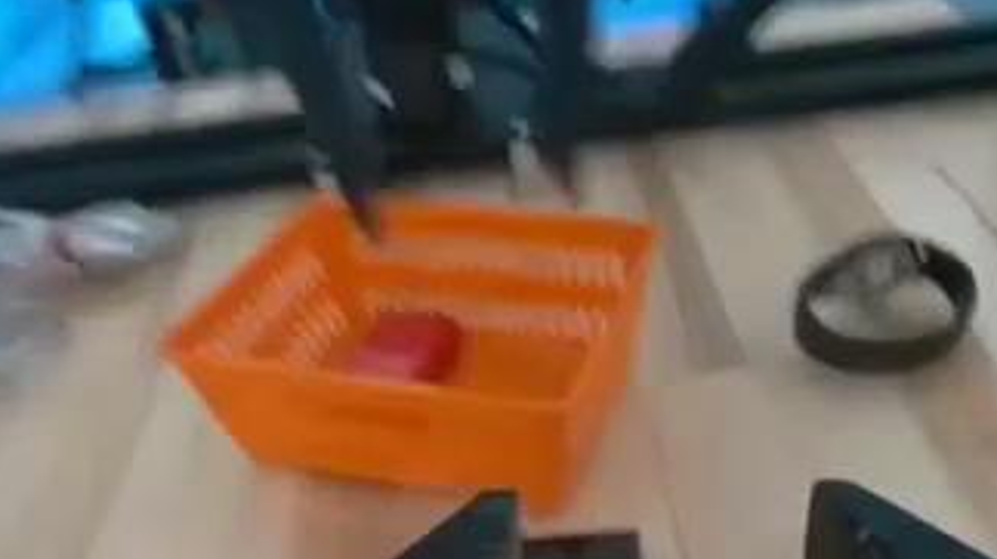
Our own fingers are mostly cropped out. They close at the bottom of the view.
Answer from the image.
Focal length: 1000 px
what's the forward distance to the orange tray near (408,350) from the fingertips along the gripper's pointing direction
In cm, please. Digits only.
27.4

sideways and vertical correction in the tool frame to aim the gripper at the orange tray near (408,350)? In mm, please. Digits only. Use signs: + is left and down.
80, 76

